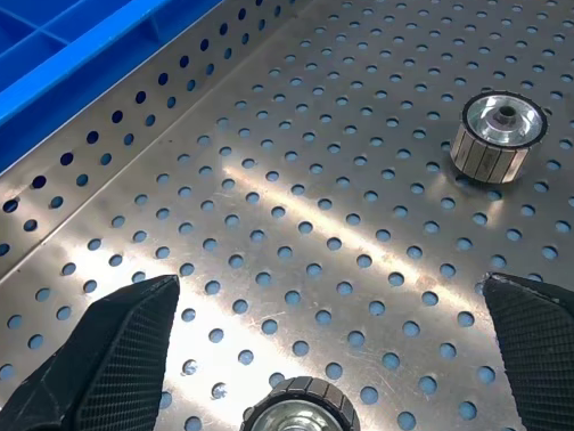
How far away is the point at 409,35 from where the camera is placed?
0.28 m

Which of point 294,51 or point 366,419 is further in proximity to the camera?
point 294,51

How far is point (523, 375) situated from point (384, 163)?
0.16 metres

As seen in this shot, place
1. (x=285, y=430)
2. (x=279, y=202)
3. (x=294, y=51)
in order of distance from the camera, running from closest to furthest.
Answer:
(x=285, y=430) < (x=279, y=202) < (x=294, y=51)

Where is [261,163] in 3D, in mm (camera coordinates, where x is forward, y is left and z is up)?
(236, 13, 27)

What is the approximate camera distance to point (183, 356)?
0.18 m

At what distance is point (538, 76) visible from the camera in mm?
258

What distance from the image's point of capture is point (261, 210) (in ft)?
0.72

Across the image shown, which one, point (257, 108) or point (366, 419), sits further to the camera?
point (257, 108)

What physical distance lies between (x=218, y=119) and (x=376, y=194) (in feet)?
0.33

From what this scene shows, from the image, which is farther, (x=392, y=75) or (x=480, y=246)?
(x=392, y=75)

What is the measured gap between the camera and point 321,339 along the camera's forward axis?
7.24 inches

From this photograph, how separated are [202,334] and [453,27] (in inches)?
9.35

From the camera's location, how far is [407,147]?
23.7 cm

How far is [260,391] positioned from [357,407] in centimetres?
3.8

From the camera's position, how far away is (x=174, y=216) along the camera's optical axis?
8.69 inches

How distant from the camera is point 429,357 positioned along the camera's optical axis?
17.7 cm

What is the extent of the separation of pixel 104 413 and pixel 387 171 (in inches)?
7.55

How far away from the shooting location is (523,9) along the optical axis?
0.29m

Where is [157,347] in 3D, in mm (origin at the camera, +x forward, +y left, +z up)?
(87, 25, -26)

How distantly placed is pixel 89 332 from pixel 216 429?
0.12 m

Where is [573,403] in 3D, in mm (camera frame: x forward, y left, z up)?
(71, -46, -30)

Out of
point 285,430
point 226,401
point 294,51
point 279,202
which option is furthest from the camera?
point 294,51
